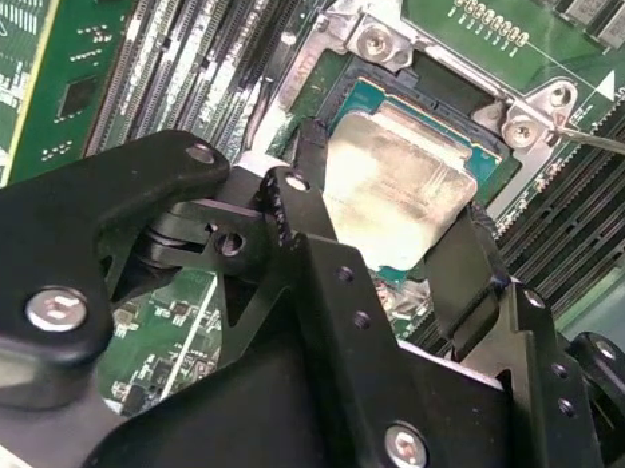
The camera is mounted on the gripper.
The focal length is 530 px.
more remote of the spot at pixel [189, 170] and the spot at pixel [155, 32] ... The spot at pixel [155, 32]
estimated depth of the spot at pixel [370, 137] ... 136 millimetres
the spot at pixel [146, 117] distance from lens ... 147 millimetres
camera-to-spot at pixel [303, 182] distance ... 116 millimetres
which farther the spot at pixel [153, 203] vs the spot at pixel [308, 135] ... The spot at pixel [308, 135]
